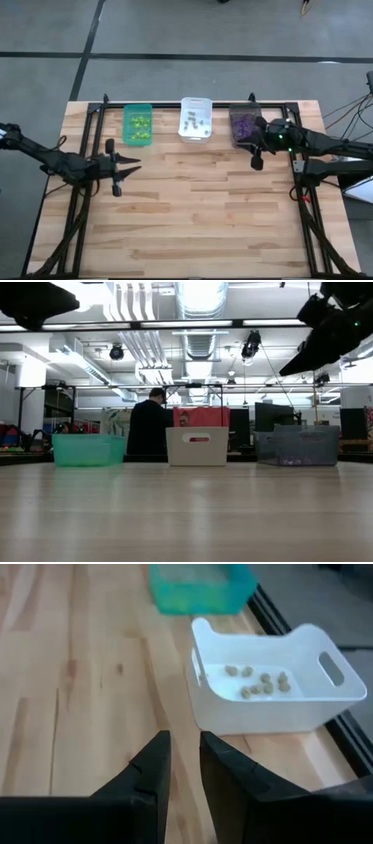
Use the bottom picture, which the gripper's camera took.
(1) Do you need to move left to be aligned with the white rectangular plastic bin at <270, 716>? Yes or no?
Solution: no
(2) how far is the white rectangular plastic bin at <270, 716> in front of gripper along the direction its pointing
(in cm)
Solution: 16.6
